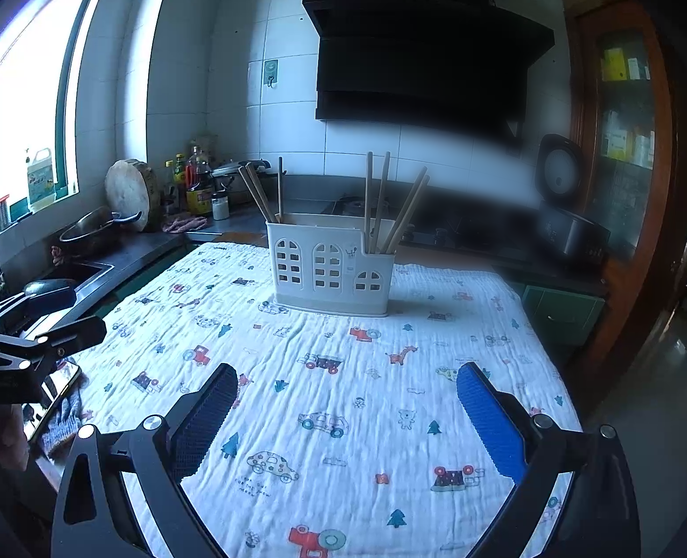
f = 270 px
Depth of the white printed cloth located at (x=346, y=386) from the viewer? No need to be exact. 30 cm
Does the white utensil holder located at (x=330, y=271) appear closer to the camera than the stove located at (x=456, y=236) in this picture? yes
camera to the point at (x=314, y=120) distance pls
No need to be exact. 108 cm
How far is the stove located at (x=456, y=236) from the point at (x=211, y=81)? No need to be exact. 141 cm
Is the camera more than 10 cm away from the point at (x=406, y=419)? yes
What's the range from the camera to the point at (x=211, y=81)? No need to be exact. 102 cm
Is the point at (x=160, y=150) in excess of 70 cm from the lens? yes
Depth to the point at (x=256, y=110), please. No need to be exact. 108 cm
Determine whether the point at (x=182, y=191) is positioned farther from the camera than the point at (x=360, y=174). no
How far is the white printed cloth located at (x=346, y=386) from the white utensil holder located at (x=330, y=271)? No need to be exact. 17 cm
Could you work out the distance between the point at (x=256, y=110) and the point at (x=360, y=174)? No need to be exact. 61 cm
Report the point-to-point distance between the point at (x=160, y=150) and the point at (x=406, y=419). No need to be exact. 127 cm
